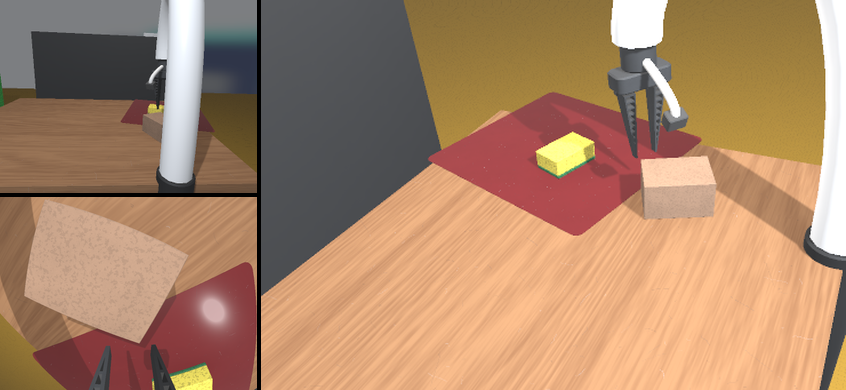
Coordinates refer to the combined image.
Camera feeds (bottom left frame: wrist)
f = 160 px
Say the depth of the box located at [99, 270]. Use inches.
4.3
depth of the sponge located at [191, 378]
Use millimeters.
214
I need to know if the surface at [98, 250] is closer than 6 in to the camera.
Yes
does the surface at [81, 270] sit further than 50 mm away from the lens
Yes
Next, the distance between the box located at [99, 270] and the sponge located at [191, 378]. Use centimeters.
22.2
